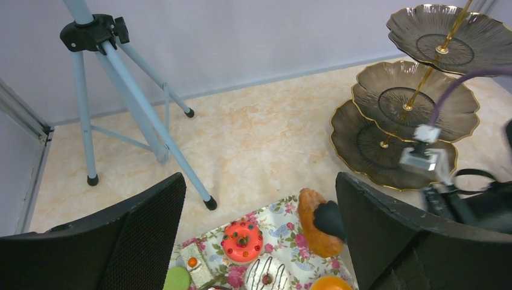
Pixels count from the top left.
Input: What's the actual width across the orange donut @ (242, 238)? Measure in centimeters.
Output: 6.7 cm
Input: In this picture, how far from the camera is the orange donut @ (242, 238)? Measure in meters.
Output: 0.421 m
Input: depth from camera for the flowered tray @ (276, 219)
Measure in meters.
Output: 0.467 m
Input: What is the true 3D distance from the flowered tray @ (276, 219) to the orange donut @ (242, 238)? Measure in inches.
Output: 3.0 in
